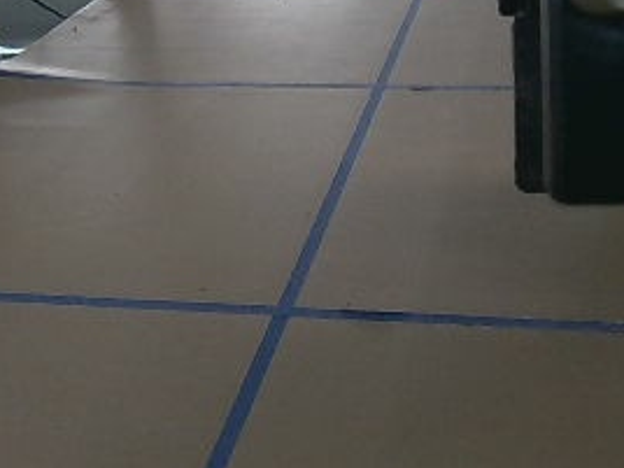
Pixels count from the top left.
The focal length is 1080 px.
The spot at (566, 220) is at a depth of 28.9 inches.
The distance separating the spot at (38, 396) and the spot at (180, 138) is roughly 14.3 inches.
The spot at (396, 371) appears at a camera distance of 23.1 inches.
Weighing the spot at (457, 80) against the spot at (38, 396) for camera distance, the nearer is the spot at (38, 396).
